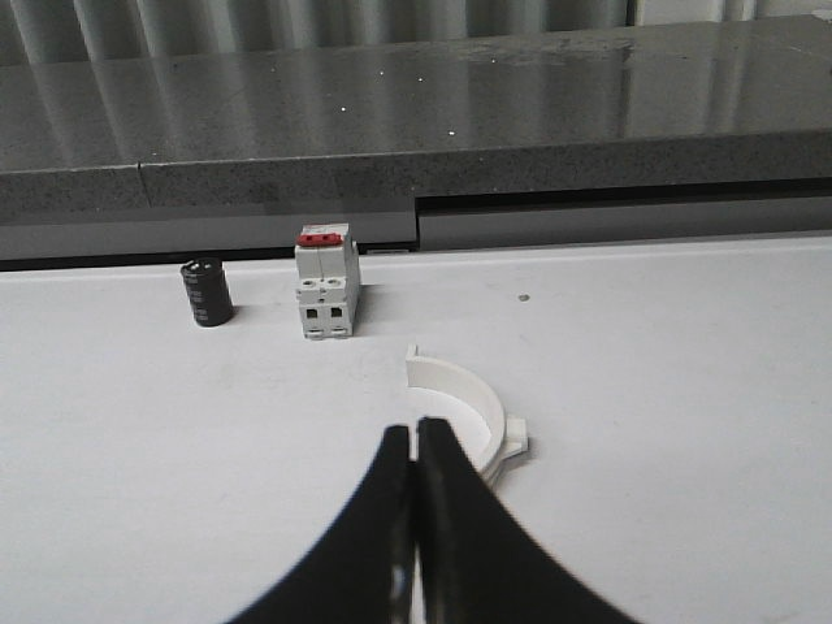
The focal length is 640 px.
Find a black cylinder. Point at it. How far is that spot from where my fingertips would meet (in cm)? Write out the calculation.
Where the fingertips would meet: at (428, 472), depth: about 11.7 cm
Black cylinder: at (203, 273), depth: about 46.7 cm
Forward = object depth - fingertip depth = 46.7 - 11.7 = 35.0 cm
Right of the fingertips: about -15.5 cm
Down from the fingertips: about -4.9 cm
Total distance = sqrt(forward^2 + right^2 + down^2) = sqrt(35.0^2 + (-15.5)^2 + (-4.9)^2) = 38.6 cm
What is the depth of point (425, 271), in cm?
54.7
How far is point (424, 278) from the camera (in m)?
0.54
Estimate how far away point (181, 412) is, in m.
0.41
